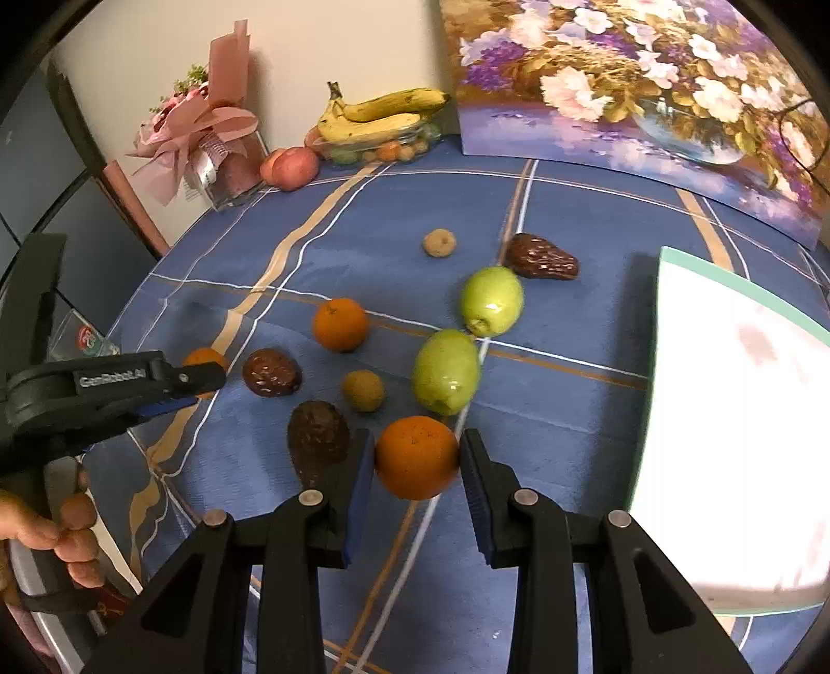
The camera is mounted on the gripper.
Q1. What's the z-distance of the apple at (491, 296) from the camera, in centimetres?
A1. Roughly 18.3 cm.

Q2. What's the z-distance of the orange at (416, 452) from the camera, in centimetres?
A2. Roughly 12.0 cm.

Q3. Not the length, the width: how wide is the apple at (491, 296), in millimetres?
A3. Roughly 39 mm.

